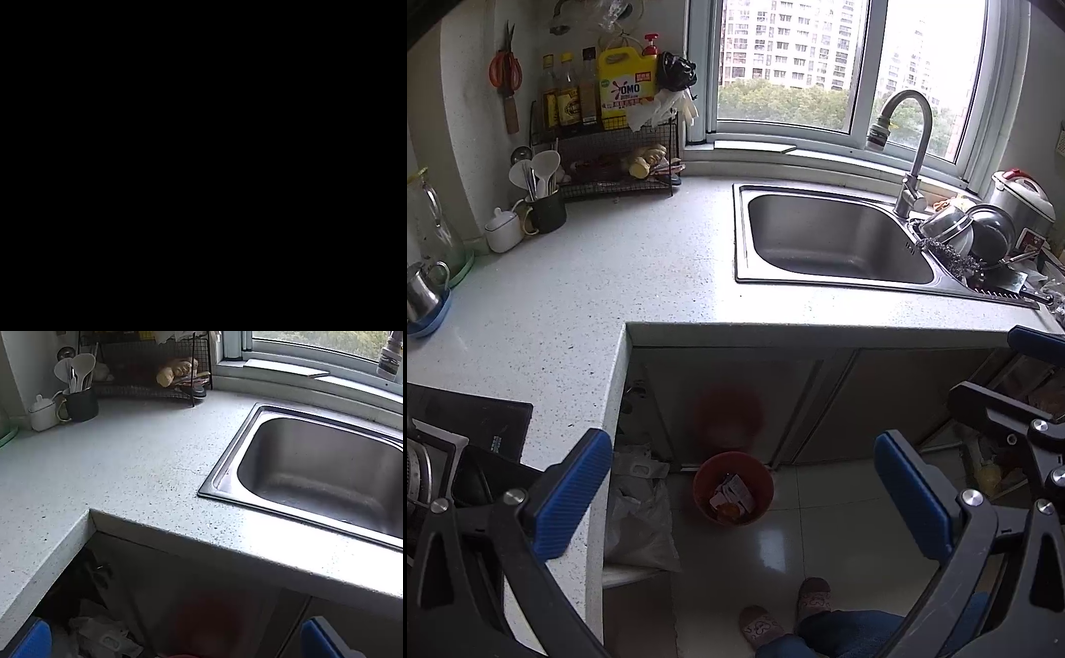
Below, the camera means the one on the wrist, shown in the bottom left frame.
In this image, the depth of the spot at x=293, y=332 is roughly 758 millimetres.
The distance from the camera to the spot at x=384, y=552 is 368 millimetres.
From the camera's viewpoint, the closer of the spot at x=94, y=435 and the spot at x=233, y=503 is the spot at x=233, y=503.
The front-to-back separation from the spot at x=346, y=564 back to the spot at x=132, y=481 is 154 millimetres.
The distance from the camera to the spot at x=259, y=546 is 387 millimetres.
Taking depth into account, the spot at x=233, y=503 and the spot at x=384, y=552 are 241 millimetres apart.
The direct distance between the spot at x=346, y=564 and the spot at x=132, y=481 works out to 367 millimetres.
